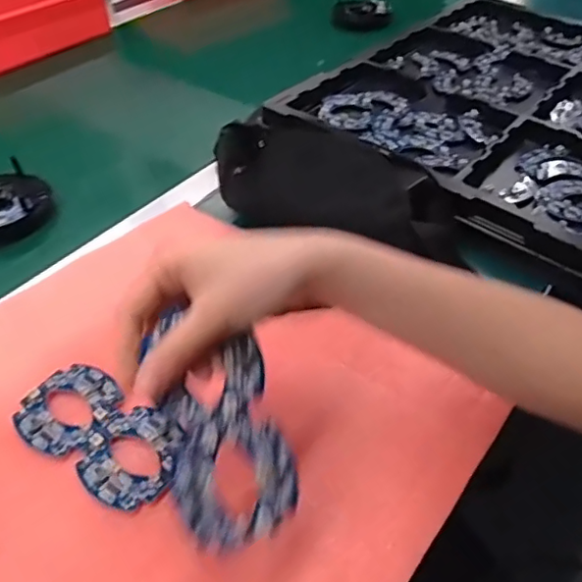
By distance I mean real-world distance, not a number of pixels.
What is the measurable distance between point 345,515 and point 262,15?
112.3 centimetres

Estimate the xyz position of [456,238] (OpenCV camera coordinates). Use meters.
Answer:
(0.167, -0.053, 0.554)

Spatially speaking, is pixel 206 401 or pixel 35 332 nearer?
pixel 206 401

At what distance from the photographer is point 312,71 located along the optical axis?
0.834 m

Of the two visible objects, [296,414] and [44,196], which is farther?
[44,196]

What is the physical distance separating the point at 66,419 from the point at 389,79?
56.3 centimetres

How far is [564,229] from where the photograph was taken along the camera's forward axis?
0.527 meters

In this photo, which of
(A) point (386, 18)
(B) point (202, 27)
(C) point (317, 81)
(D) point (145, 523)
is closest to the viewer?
(D) point (145, 523)

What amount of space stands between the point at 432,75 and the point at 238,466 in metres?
0.640

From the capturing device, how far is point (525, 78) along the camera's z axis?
2.497 ft

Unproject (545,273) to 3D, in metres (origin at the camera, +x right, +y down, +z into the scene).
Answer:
(0.243, -0.018, 0.522)

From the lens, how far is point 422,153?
63.0 centimetres

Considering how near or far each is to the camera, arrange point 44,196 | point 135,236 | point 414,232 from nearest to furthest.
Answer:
point 414,232 < point 135,236 < point 44,196

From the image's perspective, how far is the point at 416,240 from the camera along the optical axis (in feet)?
1.549

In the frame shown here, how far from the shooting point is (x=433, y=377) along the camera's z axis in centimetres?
42.4

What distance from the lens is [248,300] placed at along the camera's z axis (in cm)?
31.4

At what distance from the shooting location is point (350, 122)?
0.679 metres

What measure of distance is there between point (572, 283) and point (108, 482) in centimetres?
42.0

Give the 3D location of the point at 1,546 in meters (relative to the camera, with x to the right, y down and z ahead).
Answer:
(-0.172, 0.153, 0.364)

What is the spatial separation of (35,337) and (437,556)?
0.439m

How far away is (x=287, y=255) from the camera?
0.317m

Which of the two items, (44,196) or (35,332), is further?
(44,196)

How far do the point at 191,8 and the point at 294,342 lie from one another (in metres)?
0.870
